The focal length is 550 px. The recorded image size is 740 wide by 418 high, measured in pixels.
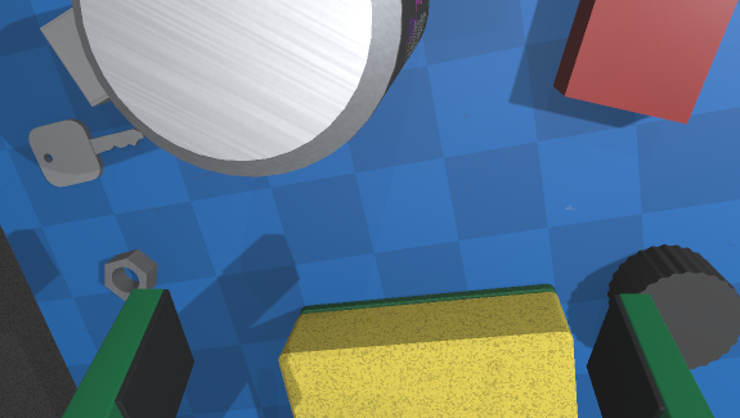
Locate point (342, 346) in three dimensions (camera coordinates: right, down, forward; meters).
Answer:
(-0.011, 0.054, 0.220)

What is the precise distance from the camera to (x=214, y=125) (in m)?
0.09

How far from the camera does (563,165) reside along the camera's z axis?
21.9 cm

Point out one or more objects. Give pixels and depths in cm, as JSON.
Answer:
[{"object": "can", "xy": [245, 19], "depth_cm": 8.3}, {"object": "sponge", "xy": [435, 392], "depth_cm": 21.8}, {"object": "key", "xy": [75, 151], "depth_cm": 24.2}, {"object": "nut", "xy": [121, 278], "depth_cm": 26.1}, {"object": "cap", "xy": [685, 300], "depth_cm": 20.6}]

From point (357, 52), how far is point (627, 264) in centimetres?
18.7

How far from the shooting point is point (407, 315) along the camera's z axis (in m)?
0.23

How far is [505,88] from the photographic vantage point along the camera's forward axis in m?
0.21

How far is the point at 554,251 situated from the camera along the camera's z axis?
9.15 inches

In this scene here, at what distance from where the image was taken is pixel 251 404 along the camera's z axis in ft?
0.93

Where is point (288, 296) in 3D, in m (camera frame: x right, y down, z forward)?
(-0.037, 0.040, 0.258)

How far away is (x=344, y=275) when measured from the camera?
250 mm

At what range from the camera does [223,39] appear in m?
0.09

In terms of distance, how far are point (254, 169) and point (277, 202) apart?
14.9cm
